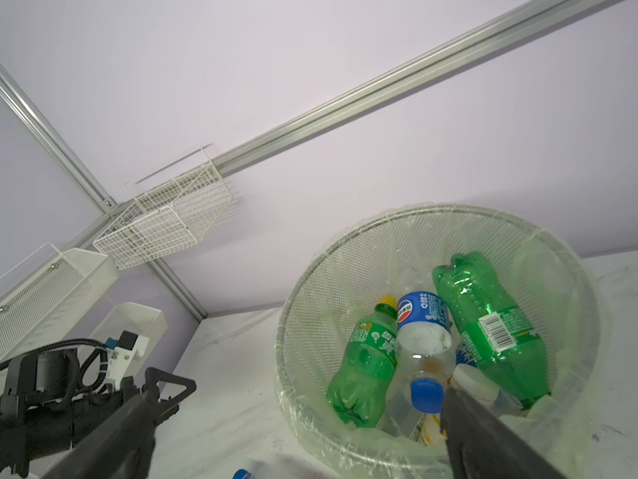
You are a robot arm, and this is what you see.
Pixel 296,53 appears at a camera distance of 18.9 inches.
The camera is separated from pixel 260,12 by 18.0 inches.
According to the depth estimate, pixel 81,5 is 19.6 inches from the camera.
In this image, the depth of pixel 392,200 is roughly 23.9 inches.
